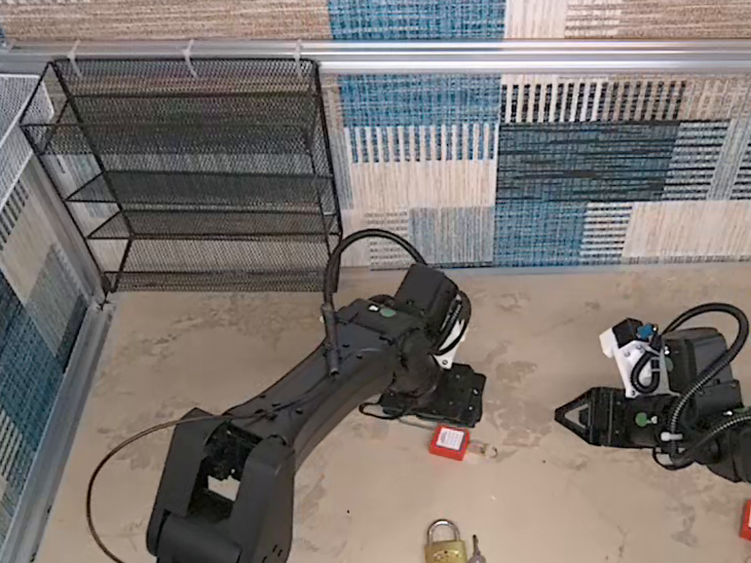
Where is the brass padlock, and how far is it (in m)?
(445, 560), 0.914 m
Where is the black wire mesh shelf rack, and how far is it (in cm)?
(179, 174), 112.7 cm
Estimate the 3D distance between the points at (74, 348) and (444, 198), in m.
0.615
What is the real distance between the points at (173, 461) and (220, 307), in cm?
65.5
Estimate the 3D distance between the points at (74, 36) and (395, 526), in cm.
71.7
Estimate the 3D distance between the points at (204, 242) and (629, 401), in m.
0.708
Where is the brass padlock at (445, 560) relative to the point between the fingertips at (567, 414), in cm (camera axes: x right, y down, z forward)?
-15.1, 16.7, -4.9
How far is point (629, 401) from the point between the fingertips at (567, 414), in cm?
10.7
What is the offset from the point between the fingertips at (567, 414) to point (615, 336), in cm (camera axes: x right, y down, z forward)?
4.8, -9.6, -5.3
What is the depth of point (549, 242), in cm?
124.9
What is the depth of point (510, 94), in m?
1.050
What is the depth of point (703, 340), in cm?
77.7
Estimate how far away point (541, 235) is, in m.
1.244
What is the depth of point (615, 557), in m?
0.932
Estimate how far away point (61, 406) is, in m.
1.135
